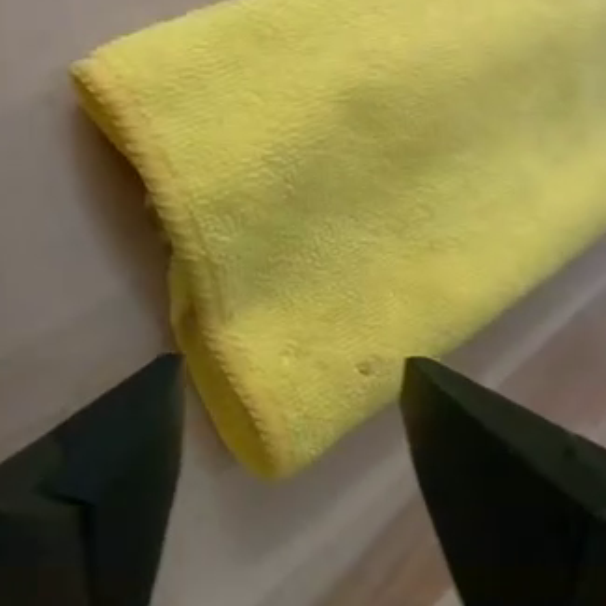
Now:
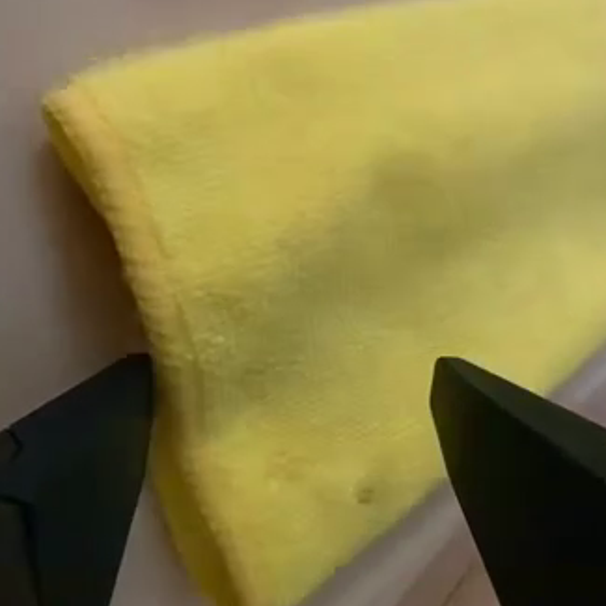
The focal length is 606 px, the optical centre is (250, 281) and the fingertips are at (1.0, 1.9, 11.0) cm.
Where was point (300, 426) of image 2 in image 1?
[303, 313]
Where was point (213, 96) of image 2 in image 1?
[202, 51]
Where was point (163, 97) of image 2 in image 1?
[162, 57]
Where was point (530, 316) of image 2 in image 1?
[511, 222]
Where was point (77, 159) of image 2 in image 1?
[99, 109]
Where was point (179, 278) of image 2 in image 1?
[189, 191]
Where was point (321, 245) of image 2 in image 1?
[304, 162]
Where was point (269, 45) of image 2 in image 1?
[249, 7]
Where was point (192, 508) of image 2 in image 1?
[219, 377]
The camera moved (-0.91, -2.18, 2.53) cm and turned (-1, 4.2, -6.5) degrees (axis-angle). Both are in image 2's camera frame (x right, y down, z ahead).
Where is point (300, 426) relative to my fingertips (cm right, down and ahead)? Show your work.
Match in image 1: (303, 313)
Lens distortion: small
Without the rotation = (303, 313) rotated by (1, -4.2, 6.5) degrees = (255, 306)
Shift in y = 306 - 426 = -120 px
Pixels from centre = 306 - 281 = 25 px
Depth = (focal length * move down - pixels from centre * move ahead) / shift = (606 * (-2.18) - 25 * 2.53) / (-120) = (-1321.08 - 63.25) / (-120) = -1384.33 / (-120) = 11.5 cm
Right of the camera = (x - centre x) * depth / focal length = (300 - 250) * 11.5 / 606 = 0.9 cm
Down from the camera = (y - centre y) * depth / focal length = (426 - 281) * 11.5 / 606 = 2.8 cm
From the fingertips = (right, down, depth) - fingertips = (0.9, 2.8, 11.5) - (1.0, 1.9, 11.0) = (-0.1, 0.9, 0.5) cm
Between the fingers? yes
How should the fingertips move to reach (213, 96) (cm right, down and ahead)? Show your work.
Match in image 1: (202, 51)
Lens distortion: small
Without the rotation = (202, 51) rotated by (1, -4.2, 6.5) degrees = (184, 31)
Shift in y = 31 - 96 = -65 px
Pixels from centre = 31 - 281 = -250 px
Depth = (focal length * move down - pixels from centre * move ahead) / shift = (606 * (-2.18) - (-250) * 2.53) / (-65) = (-1321.08 - (-632.5)) / (-65) = -688.58 / (-65) = 10.6 cm
Right of the camera = (x - centre x) * depth / focal length = (213 - 250) * 10.6 / 606 = -0.6 cm
Down from the camera = (y - centre y) * depth / focal length = (96 - 281) * 10.6 / 606 = -3.2 cm
From the fingertips = (right, down, depth) - fingertips = (-0.6, -3.2, 10.6) - (1.0, 1.9, 11.0) = (-1.6, -5.1, -0.4) cm
Between the fingers? no
